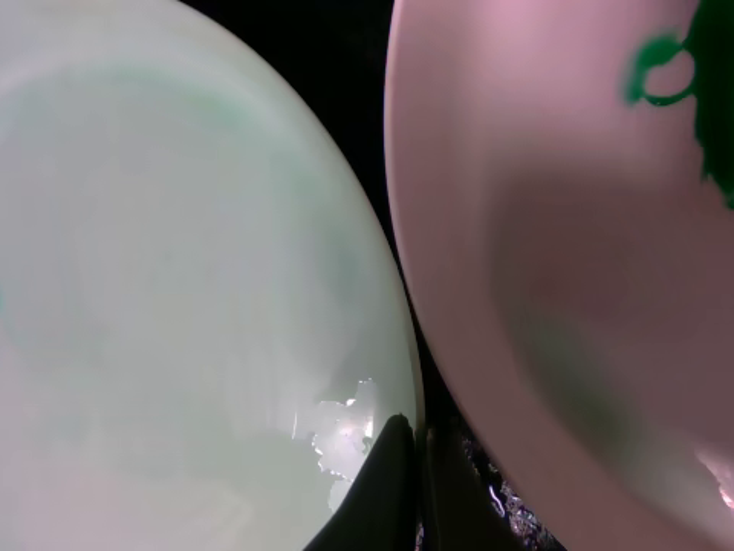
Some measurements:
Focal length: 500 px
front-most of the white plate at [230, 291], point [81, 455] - the white plate at [230, 291]
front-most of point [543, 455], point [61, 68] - point [543, 455]
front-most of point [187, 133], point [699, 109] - point [699, 109]
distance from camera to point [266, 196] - 105mm
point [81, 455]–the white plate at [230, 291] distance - 64mm
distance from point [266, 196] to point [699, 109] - 81mm
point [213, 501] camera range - 119mm
